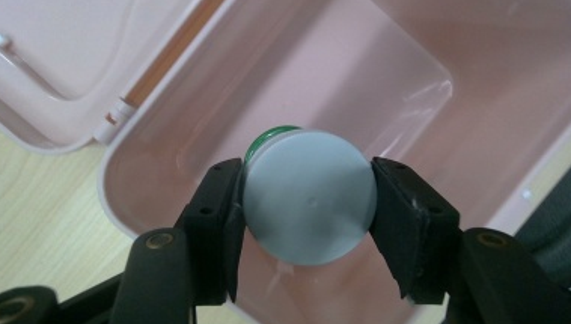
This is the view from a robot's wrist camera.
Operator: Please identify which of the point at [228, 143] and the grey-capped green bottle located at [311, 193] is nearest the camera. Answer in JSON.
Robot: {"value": "grey-capped green bottle located at [311, 193]"}
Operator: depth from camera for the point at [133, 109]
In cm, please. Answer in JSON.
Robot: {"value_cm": 13.4}
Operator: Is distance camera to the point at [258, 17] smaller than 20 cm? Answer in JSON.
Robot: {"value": false}
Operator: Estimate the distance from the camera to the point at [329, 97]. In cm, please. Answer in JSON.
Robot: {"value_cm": 26.9}
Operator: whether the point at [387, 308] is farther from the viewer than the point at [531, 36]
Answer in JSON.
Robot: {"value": false}
